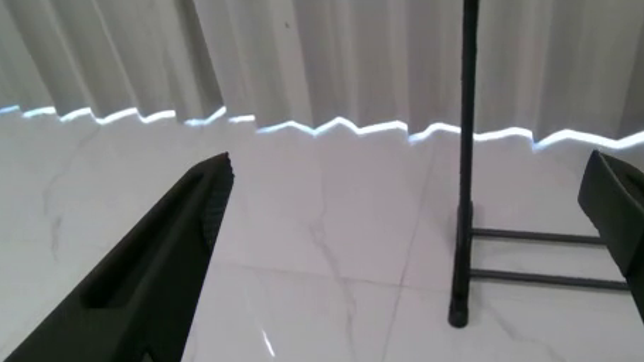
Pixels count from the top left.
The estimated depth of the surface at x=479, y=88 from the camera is 1.4 meters.
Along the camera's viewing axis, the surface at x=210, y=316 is 1.0 meters out.
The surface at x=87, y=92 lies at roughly 1.9 meters from the camera.
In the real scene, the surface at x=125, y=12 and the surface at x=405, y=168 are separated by 1.1 meters, point to point.
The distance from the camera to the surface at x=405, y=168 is 1.4 meters.
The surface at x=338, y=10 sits 1.4 meters from the camera.
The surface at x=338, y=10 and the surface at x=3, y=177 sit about 1.2 meters from each other.
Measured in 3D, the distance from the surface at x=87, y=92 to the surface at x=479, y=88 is 1.5 meters.
